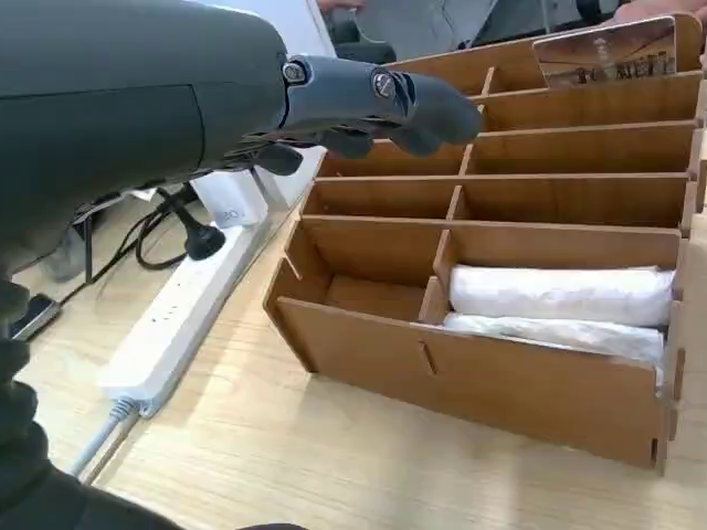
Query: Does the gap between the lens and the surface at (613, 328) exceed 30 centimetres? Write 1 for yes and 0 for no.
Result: 0
